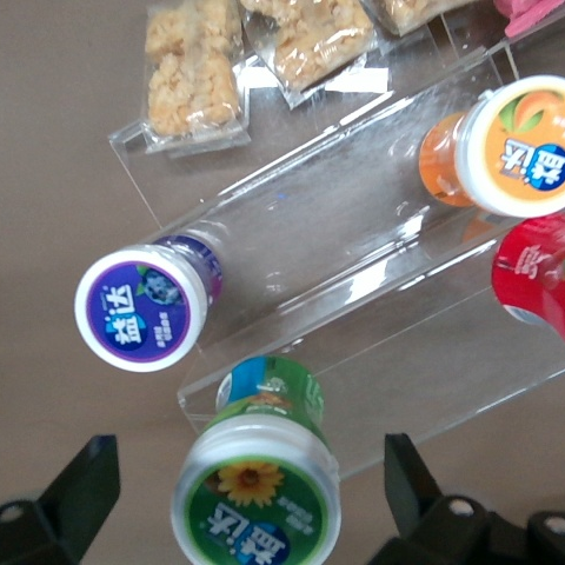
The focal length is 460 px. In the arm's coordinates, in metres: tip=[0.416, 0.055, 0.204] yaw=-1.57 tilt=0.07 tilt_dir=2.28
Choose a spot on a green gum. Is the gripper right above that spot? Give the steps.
Green gum: at (259, 489)
Going straight down, the gripper lands at: (255, 439)
Offset right in the image ~ 0.002 m
Offset up in the image ~ -0.008 m
Image right, in the arm's axes = (cos(yaw), sin(yaw)) = (cos(-1.57), sin(-1.57)) = (0.001, -1.000)
Image up, in the arm's axes = (-sin(yaw), cos(yaw)) = (1.000, 0.001)
Move = offset right * image right + offset up * image up = 0.002 * (0.001, -1.000) + (-0.008) * (1.000, 0.001) = (-0.008, -0.002) m
New position = tip + move = (0.416, 0.055) + (-0.008, -0.002) = (0.408, 0.053) m
Length of the move = sqrt((-0.008)**2 + (-0.002)**2) = 0.008 m
Lined up (within 0.02 m)? 0.008 < 0.02, so yes
